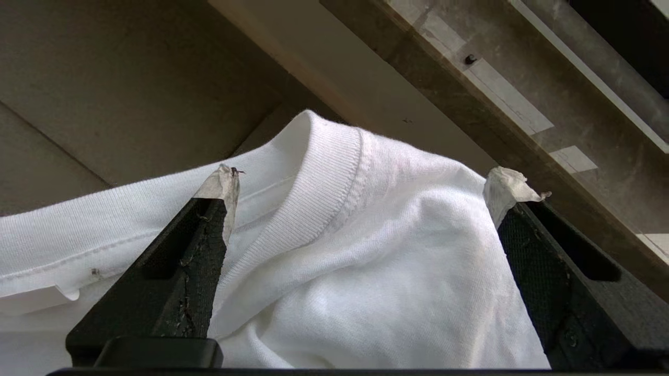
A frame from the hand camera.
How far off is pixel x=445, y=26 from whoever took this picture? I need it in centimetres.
Approx. 24.5cm.
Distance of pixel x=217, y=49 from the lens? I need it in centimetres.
Approx. 47.3cm.
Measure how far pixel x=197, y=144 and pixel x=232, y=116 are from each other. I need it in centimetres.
Approx. 6.2cm.
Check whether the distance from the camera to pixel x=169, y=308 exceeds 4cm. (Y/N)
Y.
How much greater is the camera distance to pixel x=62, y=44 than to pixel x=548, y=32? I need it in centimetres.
Approx. 17.0cm.
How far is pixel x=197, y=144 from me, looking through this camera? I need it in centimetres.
Approx. 45.4cm.
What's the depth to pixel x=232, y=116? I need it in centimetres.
Approx. 46.8cm.
